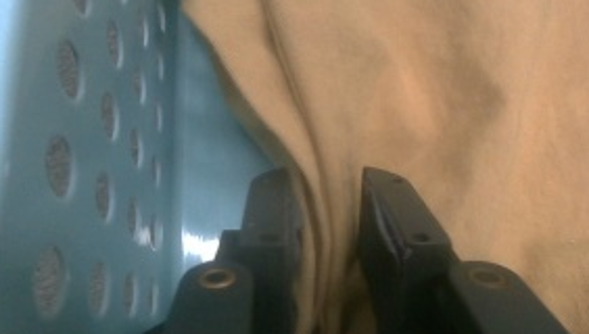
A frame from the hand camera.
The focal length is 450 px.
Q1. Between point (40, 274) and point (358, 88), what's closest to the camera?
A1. point (40, 274)

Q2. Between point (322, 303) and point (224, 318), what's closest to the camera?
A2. point (224, 318)

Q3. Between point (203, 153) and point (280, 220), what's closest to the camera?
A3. point (280, 220)

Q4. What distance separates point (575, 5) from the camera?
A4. 5.1 inches

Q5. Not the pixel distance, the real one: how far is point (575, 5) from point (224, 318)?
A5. 5.2 inches

